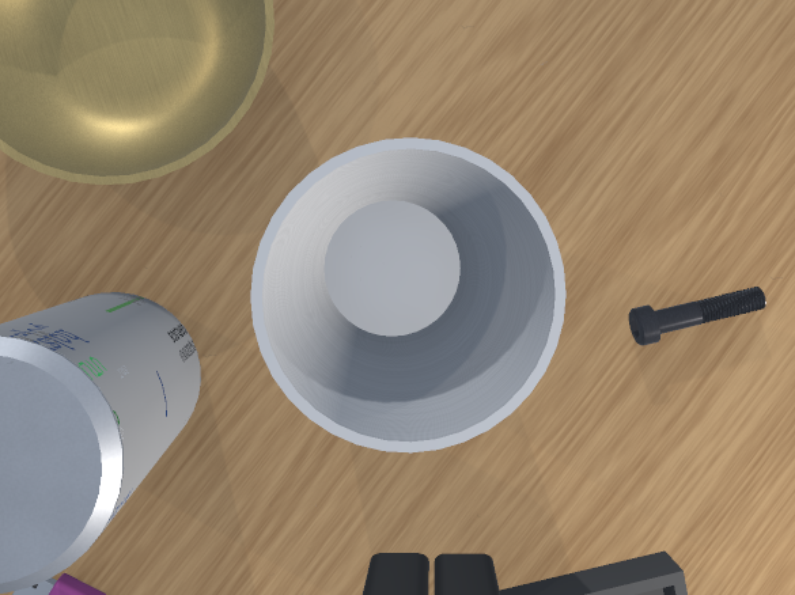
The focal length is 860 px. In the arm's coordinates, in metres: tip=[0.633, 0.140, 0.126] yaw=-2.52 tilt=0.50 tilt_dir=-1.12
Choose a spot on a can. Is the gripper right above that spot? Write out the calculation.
Can: pixel (57, 432)
Spot straight below the gripper: (380, 339)
Error right in the picture ≈ -0.084 m
Error up in the picture ≈ -0.006 m
Picture right, in the arm's axes = (cos(yaw), sin(yaw)) = (cos(-2.52), sin(-2.52)) = (-0.813, -0.582)
Picture up, in the arm's axes = (-sin(yaw), cos(yaw)) = (0.582, -0.813)
Move = error right × picture right + error up × picture up = -0.084 × (-0.813, -0.582) + (-0.006) × (0.582, -0.813) = (0.065, 0.054) m
New position = tip + move = (0.633, 0.140) + (0.065, 0.054) = (0.698, 0.194) m
Distance to move = √(0.065² + 0.054²) = 0.085 m
Lined up (within 0.02 m)? 0.085 ≥ 0.02, so no
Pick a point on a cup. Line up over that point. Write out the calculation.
Cup: pixel (408, 295)
Spot straight below the gripper: (380, 339)
Error right in the picture ≈ 0.012 m
Error up in the picture ≈ 0.016 m
Picture right, in the arm's axes = (cos(yaw), sin(yaw)) = (cos(-2.52), sin(-2.52)) = (-0.813, -0.582)
Picture up, in the arm's axes = (-sin(yaw), cos(yaw)) = (0.582, -0.813)
Move = error right × picture right + error up × picture up = 0.012 × (-0.813, -0.582) + 0.016 × (0.582, -0.813) = (0.000, -0.020) m
New position = tip + move = (0.633, 0.140) + (0.000, -0.020) = (0.633, 0.120) m
Distance to move = √(0.000² + (-0.020)²) = 0.02000 m
Lined up before moving (within 0.02 m)? 0.02000 ≥ 0.02, so no
